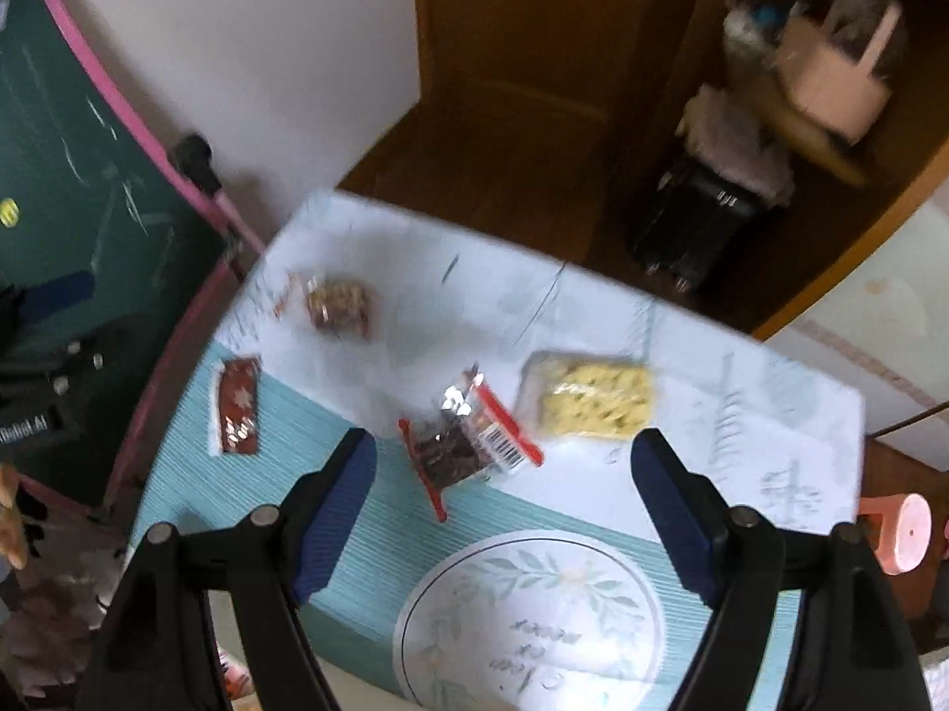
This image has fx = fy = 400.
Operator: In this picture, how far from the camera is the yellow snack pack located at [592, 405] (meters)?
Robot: ~0.276m
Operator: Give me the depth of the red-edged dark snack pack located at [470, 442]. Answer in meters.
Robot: ~0.276m
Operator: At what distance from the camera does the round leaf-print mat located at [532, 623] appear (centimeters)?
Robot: ~23.2cm
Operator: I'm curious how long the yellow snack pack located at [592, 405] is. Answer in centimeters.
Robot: ~10.5cm
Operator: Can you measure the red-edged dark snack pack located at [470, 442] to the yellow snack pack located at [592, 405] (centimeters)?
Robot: ~9.0cm
